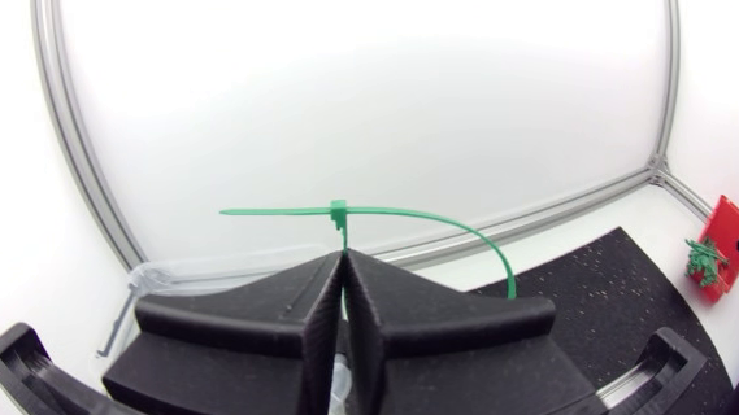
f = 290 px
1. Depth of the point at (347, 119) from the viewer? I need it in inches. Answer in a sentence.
The camera is 15.1 inches from the point at (347, 119).
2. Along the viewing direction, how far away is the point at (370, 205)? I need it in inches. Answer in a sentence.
The depth is 18.5 inches.
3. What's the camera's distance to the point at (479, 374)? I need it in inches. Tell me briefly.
Close to 1.4 inches.
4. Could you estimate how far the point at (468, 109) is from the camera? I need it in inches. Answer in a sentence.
That's 15.9 inches.
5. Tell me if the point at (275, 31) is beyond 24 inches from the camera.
no
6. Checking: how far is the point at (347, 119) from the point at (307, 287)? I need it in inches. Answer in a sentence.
I get 13.6 inches.
